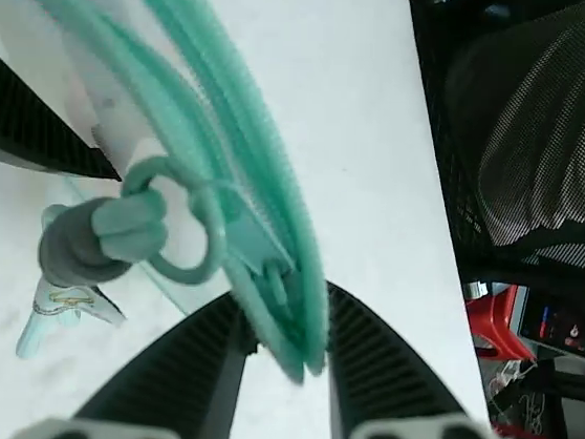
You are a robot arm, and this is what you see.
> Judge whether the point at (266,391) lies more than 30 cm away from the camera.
yep
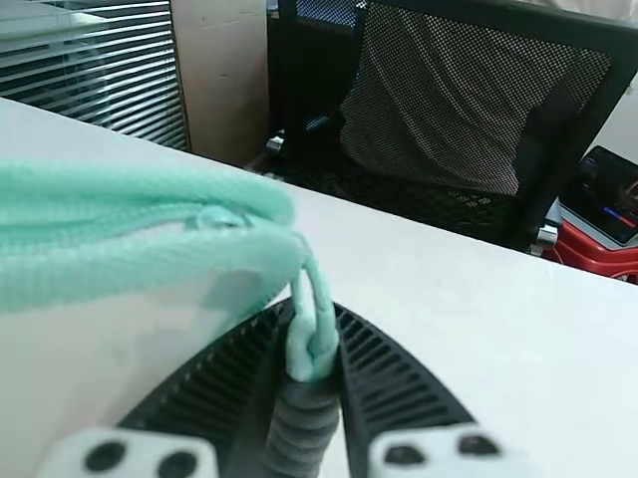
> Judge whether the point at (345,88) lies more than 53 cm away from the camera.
yep
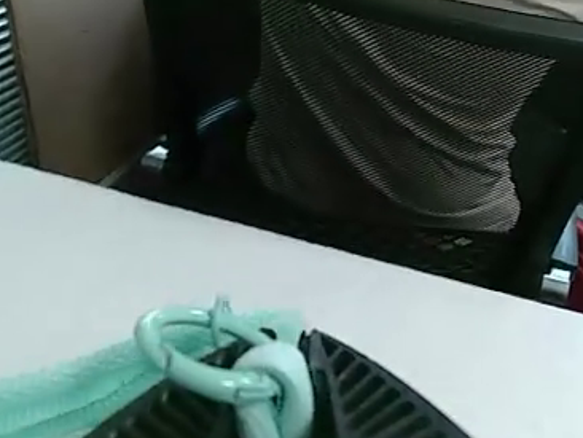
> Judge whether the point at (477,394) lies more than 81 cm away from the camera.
nope
